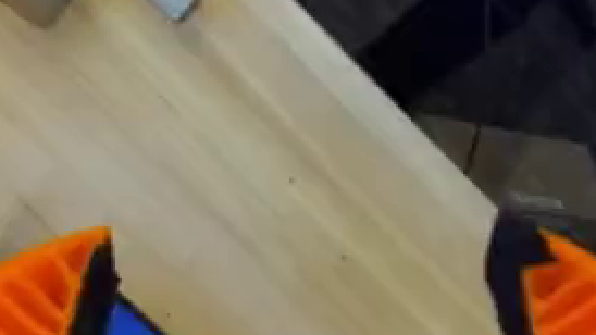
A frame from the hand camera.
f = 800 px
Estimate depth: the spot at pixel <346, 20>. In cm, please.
203.9
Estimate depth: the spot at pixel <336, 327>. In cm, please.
43.9
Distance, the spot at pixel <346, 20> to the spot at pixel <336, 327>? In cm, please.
166.7
